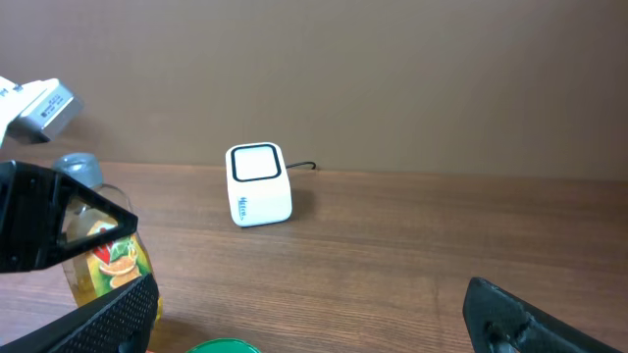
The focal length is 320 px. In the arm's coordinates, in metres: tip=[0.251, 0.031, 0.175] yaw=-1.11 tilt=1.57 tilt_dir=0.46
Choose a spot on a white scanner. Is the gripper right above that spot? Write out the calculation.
White scanner: at (258, 182)
Where the gripper would land: below the image
Error right in the image: about -0.082 m
Error up in the image: about 0.349 m
Image right, in the arm's axes = (cos(yaw), sin(yaw)) = (cos(-1.11), sin(-1.11)) = (0.445, -0.896)
Image up, in the arm's axes = (-sin(yaw), cos(yaw)) = (0.896, 0.445)
Move = error right * image right + error up * image up = -0.082 * (0.445, -0.896) + 0.349 * (0.896, 0.445) = (0.276, 0.229) m
New position = tip + move = (0.251, 0.031) + (0.276, 0.229) = (0.527, 0.260) m
Distance to move = sqrt(0.276^2 + 0.229^2) = 0.359 m
Lined up (within 0.02 m)? 0.359 >= 0.02, so no
